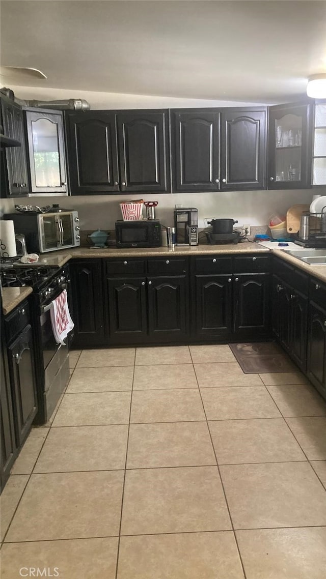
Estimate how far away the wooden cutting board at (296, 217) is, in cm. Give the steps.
Edge pixels: (303, 204), (288, 233)
Real size ≈ 32.0 cm
Size in the image = √((303 - 288)² + (233 - 204)²) = 33 px
Focal length ≈ 460 px
Depth = focal length · real size / size in the image = 460 · 32.0 / 33 = 446.1 cm
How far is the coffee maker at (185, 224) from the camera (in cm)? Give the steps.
Edge pixels: (185, 207), (185, 245)
Real size ≈ 35.5 cm
Size in the image = 245 - 207 = 38 px
Depth = focal length · real size / size in the image = 460 · 35.5 / 38 = 429.7 cm
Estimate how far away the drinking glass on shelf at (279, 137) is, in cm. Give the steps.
Edge pixels: (279, 125), (279, 147)
Real size ≈ 19.8 cm
Size in the image = 147 - 125 = 22 px
Depth = focal length · real size / size in the image = 460 · 19.8 / 22 = 414.0 cm
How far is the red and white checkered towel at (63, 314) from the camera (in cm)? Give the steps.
Edge pixels: (54, 299), (64, 344)
Real size ≈ 32.1 cm
Size in the image = √((64 - 54)² + (344 - 299)²) = 46 px
Depth = focal length · real size / size in the image = 460 · 32.1 / 46 = 321.0 cm
